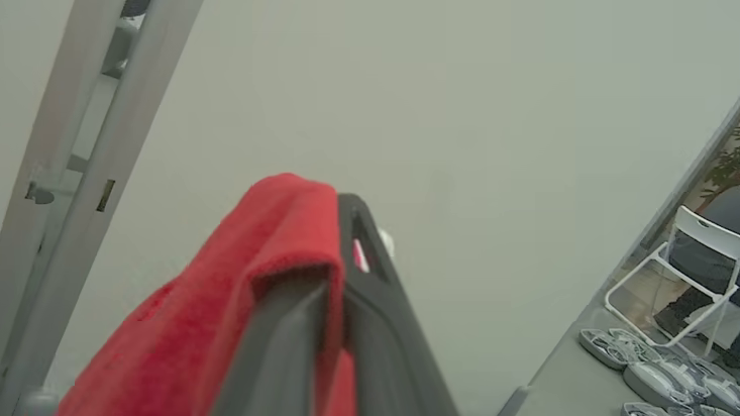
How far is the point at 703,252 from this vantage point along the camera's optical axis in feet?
8.331

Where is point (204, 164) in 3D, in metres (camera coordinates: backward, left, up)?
(-0.473, 0.162, 0.043)

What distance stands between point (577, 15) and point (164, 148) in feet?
1.708

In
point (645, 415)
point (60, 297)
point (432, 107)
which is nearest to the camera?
point (60, 297)

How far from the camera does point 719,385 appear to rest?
2.308 meters

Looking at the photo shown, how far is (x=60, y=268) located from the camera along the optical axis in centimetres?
45.1

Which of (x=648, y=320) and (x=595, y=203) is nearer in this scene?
(x=595, y=203)

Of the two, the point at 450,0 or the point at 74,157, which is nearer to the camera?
the point at 74,157

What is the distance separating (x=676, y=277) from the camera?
277.8 cm

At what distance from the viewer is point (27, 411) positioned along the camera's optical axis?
497mm

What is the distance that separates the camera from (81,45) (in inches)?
14.31

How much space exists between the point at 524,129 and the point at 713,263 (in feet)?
7.660

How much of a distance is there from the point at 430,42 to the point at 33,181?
412mm

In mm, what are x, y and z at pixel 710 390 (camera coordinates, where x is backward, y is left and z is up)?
(-2224, -1393, -745)

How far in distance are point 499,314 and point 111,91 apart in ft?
2.392

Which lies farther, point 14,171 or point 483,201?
point 483,201

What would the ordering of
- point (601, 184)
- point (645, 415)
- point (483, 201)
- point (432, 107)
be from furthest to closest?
point (645, 415), point (601, 184), point (483, 201), point (432, 107)

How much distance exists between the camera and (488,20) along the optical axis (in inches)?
22.03

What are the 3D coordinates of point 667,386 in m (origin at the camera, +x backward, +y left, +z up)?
(-2.050, -1.126, -0.673)

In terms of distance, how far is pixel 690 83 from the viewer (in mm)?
846

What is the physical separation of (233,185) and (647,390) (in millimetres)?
2035

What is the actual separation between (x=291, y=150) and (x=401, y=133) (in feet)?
0.454

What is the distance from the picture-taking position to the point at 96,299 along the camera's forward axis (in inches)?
19.15
